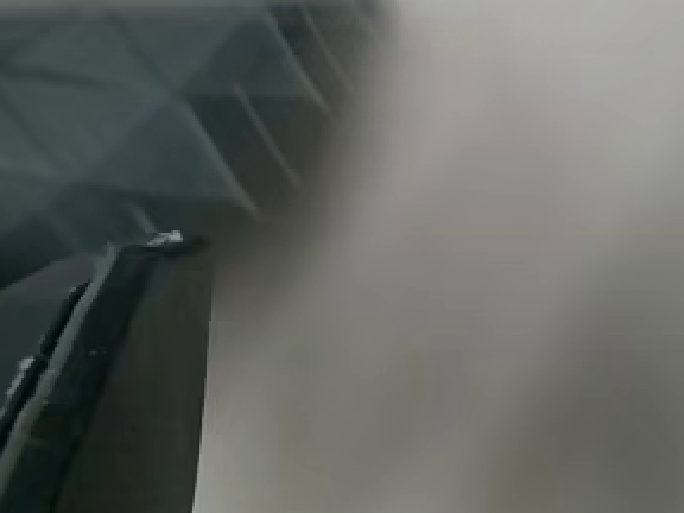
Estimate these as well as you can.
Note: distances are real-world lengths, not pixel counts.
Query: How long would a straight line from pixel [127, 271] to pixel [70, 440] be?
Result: ~20 millimetres
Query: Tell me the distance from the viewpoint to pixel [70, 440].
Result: ~64 millimetres
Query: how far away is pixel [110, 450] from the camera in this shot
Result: ~69 millimetres
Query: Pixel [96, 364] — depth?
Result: ~69 millimetres
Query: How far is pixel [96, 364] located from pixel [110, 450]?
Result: ~6 millimetres
